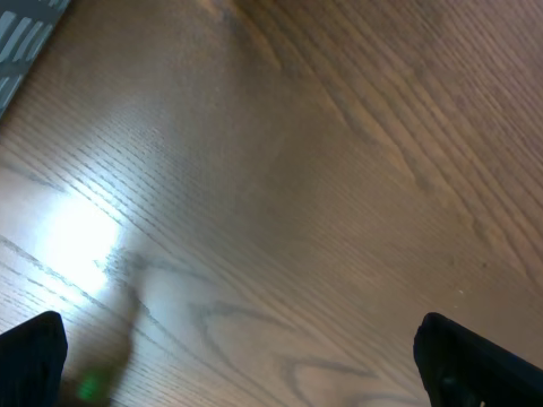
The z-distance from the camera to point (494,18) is 31.9 centimeters.
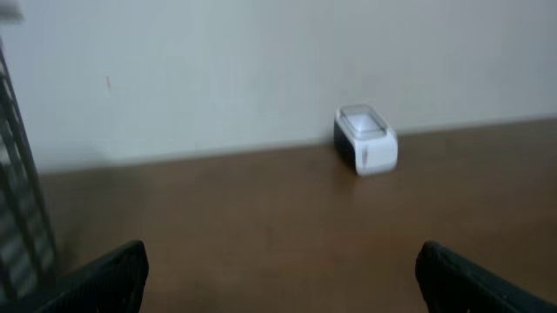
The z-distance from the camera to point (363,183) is 49.6 centimeters.
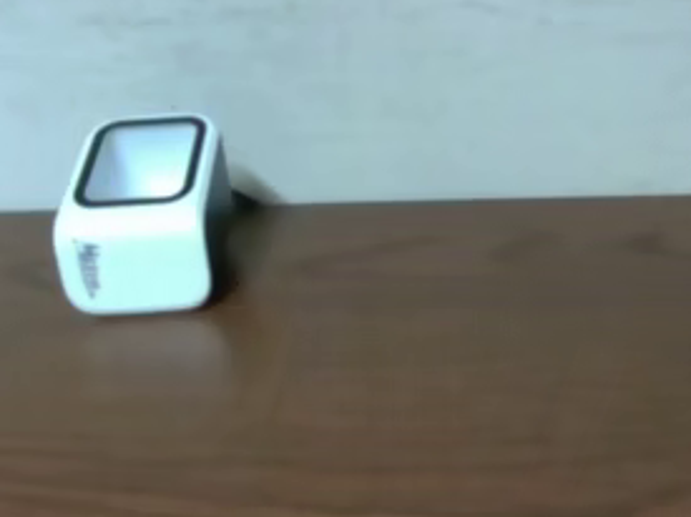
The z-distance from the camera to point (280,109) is 59.5 centimeters.
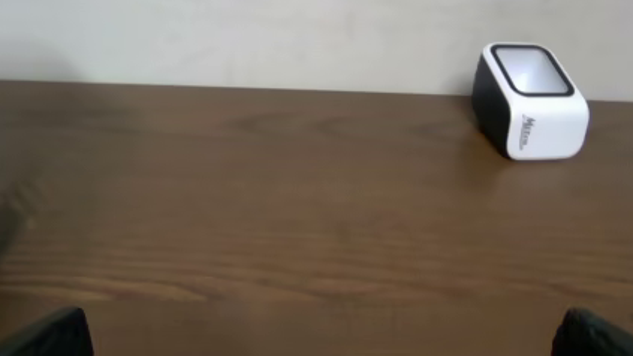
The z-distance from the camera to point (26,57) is 56.0 centimeters.
